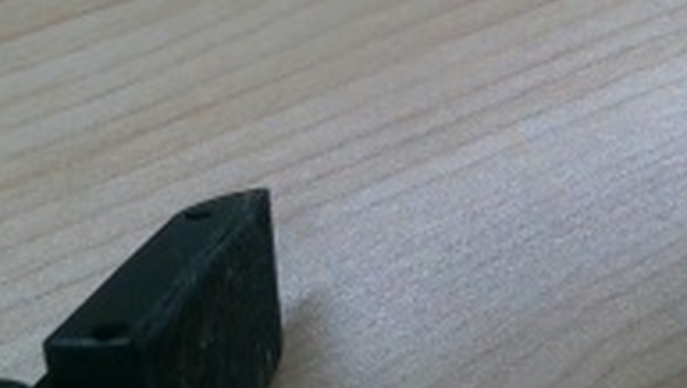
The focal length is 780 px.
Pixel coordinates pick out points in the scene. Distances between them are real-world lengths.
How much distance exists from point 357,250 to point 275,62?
0.04 m

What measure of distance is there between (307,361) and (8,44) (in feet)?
0.27

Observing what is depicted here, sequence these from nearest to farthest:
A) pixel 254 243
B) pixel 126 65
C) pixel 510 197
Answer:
pixel 254 243 < pixel 510 197 < pixel 126 65

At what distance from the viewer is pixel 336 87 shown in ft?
0.43

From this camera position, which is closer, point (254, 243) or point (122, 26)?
point (254, 243)

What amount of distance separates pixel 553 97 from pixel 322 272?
47 mm

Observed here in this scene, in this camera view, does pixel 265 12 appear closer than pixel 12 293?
No

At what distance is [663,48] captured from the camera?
124mm

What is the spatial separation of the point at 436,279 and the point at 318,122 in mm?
34

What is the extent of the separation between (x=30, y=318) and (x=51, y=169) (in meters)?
0.03

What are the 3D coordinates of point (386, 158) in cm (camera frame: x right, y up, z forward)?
(0.7, 0.6, 12.2)

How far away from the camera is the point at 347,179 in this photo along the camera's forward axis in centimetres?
12.1

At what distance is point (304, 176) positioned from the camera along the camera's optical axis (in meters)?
0.12

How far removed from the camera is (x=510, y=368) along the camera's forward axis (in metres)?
0.10

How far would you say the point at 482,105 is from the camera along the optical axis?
12.4 cm

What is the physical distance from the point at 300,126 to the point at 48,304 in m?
0.04

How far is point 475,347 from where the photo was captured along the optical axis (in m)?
0.10

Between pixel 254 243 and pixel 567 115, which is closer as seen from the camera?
pixel 254 243

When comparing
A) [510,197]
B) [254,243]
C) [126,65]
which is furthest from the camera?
[126,65]

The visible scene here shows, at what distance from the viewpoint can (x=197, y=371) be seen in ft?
0.24

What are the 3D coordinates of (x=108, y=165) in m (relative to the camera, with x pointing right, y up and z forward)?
(-0.036, 0.004, 0.129)

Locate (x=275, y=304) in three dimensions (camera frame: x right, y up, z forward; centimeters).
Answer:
(-0.8, -1.4, 10.2)

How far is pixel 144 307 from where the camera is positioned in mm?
69
